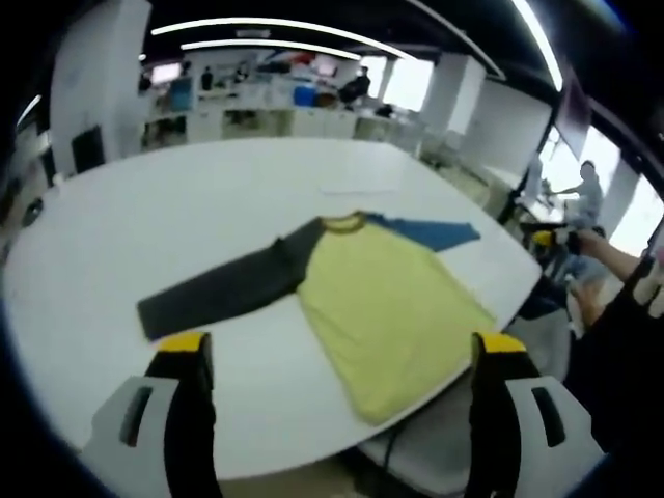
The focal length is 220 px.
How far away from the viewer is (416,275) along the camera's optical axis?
45.8 centimetres

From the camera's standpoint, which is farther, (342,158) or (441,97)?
(441,97)

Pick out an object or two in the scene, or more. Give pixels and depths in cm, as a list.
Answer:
- shirt [390,306]: 38.3 cm

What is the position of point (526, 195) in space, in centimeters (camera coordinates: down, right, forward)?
(-24.0, 94.6, 80.1)

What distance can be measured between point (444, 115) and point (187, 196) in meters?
4.62

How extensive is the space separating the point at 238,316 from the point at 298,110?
2.35 metres

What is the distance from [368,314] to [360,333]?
4.1 centimetres

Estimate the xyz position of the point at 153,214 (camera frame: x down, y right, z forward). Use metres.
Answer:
(-0.075, -0.491, 0.421)

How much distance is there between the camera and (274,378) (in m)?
0.25

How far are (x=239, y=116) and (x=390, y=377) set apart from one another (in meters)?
5.00

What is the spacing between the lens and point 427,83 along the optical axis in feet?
11.88

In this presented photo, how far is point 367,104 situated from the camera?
124.98 inches

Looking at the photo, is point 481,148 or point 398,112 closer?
point 398,112

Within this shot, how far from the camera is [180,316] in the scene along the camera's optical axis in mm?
271

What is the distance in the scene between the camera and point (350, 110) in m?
2.43

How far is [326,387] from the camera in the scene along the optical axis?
0.845 ft

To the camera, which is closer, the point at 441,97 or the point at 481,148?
the point at 441,97

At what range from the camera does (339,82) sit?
448.4cm
